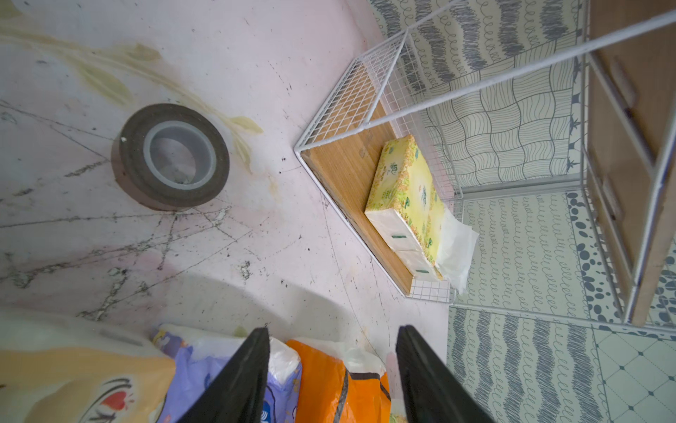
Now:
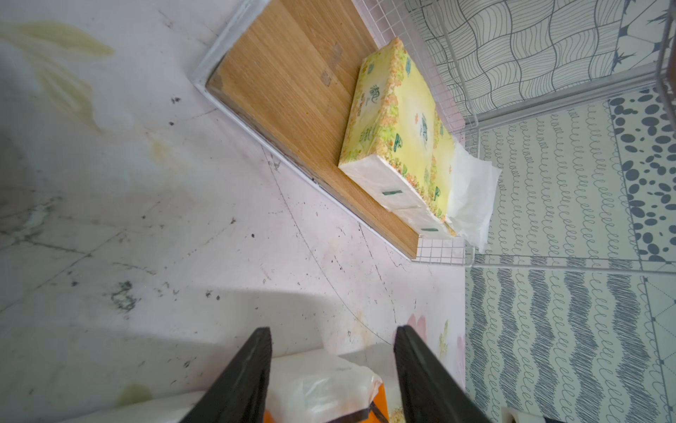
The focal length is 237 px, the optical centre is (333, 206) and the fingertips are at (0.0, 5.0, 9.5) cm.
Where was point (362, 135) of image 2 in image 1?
[383, 194]
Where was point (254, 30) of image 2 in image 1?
[328, 122]
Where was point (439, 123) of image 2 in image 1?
[434, 193]
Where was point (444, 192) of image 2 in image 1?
[435, 243]
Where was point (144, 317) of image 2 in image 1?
[252, 285]
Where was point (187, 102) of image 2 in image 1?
[288, 161]
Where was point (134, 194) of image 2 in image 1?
[258, 210]
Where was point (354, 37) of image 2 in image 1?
[380, 127]
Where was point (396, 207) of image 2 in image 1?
[399, 248]
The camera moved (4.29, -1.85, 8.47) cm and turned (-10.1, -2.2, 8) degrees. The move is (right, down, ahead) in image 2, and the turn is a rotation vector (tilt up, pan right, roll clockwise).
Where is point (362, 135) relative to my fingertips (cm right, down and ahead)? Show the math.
Same point in image 1: (383, 194)
Lens distortion: small
Corrected for the turn = (383, 194) rotated by (10.1, 2.2, -8) degrees = (389, 143)
Parallax in x = 389 − 362 = 27 px
Pixels from centre = 389 − 333 = 56 px
Depth = (focal length × move right − pixels from centre × move ahead) / parallax = (237 × 4.29 − 56 × 8.47) / 27 = (1016.73 − 474.32) / 27 = 542.41 / 27 = 20.1 cm
Right of the camera ≈ 2.4 cm
Down from the camera ≈ -5.6 cm
From the fingertips = (right, down, depth) − fingertips = (2.4, -5.6, 20.1) − (0.0, 5.0, 9.5) = (2.4, -10.6, 10.6) cm
Between the fingers? no
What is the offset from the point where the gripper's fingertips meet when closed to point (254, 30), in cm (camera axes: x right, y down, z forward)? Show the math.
Same point in image 1: (328, 122)
Lens distortion: small
Corrected for the turn = (328, 122) rotated by (10.1, 2.2, -8) degrees = (321, 73)
Parallax in x = 321 − 254 = 67 px
Pixels from centre = 321 − 333 = -12 px
Depth = (focal length × move right − pixels from centre × move ahead) / parallax = (237 × 4.29 − (-12) × 8.47) / 67 = (1016.73 − (-101.64)) / 67 = 1118.37 / 67 = 16.7 cm
Right of the camera ≈ -5.6 cm
Down from the camera ≈ -11.6 cm
From the fingertips = (right, down, depth) − fingertips = (-5.6, -11.6, 16.7) − (0.0, 5.0, 9.5) = (-5.6, -16.6, 7.2) cm
Between the fingers? no
